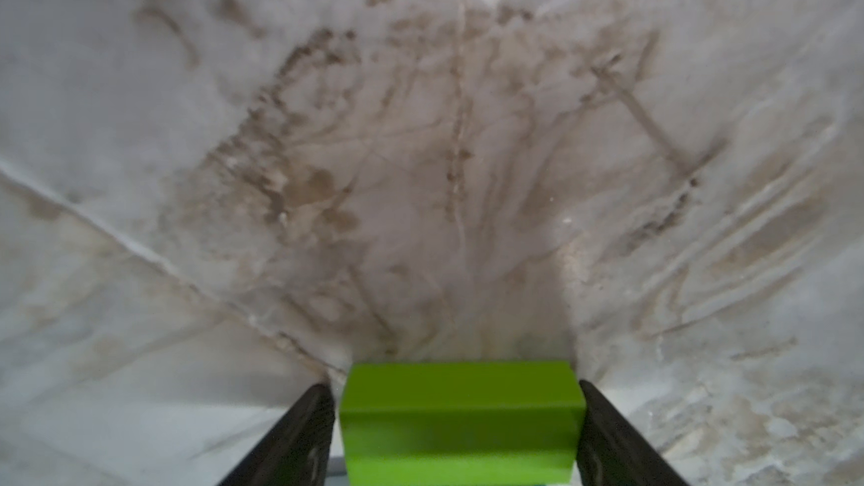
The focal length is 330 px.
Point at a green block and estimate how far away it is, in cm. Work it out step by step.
Pixel: (462, 424)
Endpoints: (341, 426), (582, 423)
Size in pixels = √((582 − 341)² + (426 − 423)²) = 241 px
True size ≈ 6.0 cm
Depth = focal length × true size / size in pixels = 330 × 6.0 / 241 = 8.2 cm
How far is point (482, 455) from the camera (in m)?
0.09
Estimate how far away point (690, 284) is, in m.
0.09
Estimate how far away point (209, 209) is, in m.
0.07
